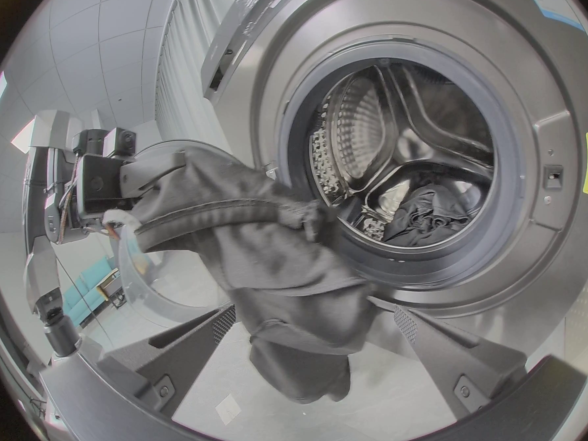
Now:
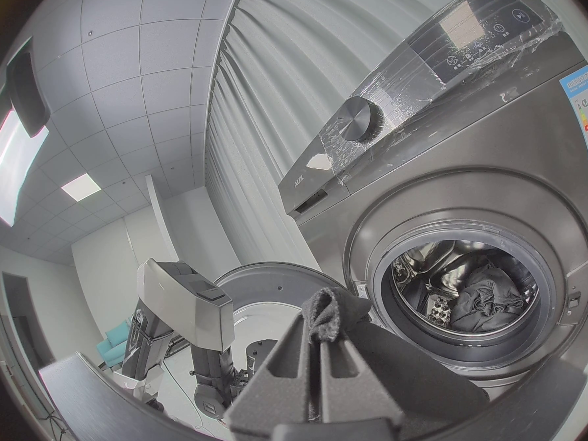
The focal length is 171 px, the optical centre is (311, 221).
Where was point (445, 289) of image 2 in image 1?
[383, 213]
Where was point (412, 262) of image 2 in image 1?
[348, 178]
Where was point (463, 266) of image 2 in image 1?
[403, 186]
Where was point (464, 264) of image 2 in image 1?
[403, 182]
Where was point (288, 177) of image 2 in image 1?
[208, 54]
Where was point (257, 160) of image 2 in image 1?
hidden
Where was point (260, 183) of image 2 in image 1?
[208, 106]
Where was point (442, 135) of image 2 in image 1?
out of view
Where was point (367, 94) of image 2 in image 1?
out of view
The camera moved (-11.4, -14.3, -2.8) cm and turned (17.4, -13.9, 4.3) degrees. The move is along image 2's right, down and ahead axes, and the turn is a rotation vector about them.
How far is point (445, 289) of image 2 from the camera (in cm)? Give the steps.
Match in image 1: (383, 213)
Lens distortion: too large to triangulate
Depth ≈ 49.0 cm
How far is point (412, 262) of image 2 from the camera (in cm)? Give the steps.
Match in image 1: (348, 178)
Lens distortion: too large to triangulate
Depth ≈ 57.4 cm
